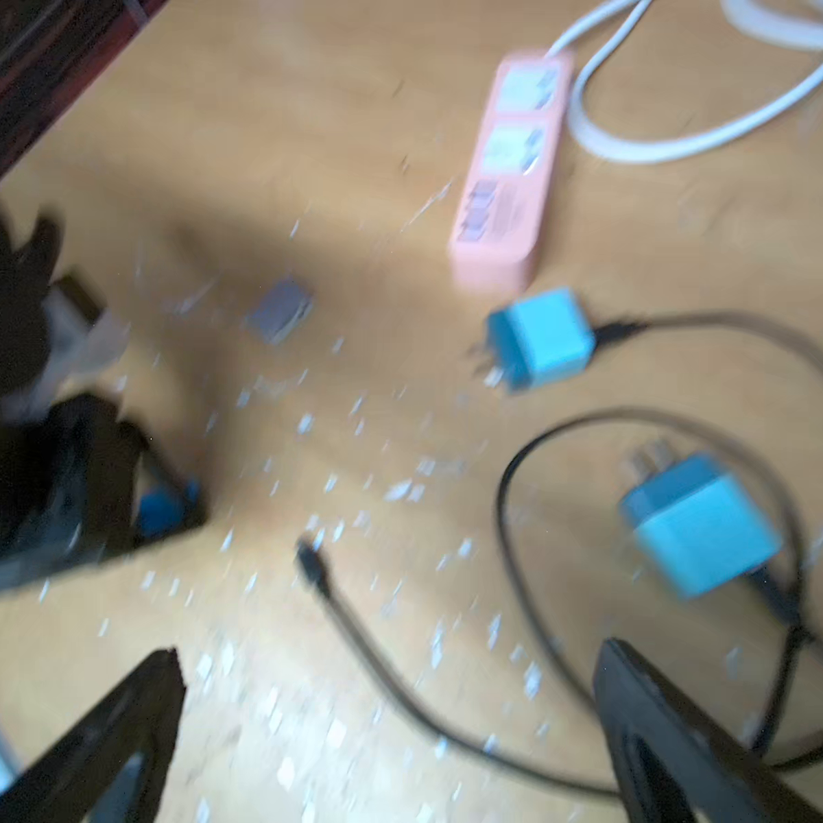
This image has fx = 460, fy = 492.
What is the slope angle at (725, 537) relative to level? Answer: 8°
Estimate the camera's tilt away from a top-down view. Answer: 24°
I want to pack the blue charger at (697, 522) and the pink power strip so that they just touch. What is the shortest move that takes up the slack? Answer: 10.7 centimetres
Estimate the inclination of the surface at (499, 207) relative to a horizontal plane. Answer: 2°
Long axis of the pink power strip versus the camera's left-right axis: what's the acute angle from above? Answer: 75°
